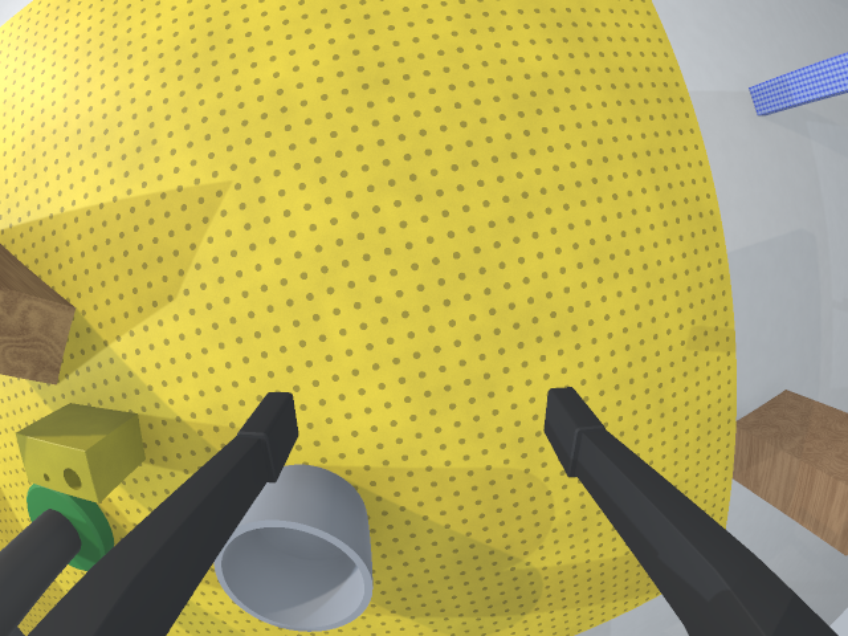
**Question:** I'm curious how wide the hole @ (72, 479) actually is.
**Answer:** approximately 1.5 cm

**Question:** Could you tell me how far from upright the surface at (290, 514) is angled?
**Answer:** approximately 0°

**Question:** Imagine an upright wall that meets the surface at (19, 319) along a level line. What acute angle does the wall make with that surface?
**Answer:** approximately 41°

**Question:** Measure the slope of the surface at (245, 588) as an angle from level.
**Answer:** approximately 89°

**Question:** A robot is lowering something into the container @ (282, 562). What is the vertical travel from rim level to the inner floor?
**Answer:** approximately 6.2 cm

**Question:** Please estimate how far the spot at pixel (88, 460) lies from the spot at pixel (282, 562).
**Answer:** approximately 14.6 cm

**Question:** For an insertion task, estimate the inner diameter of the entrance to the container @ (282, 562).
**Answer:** approximately 8.0 cm

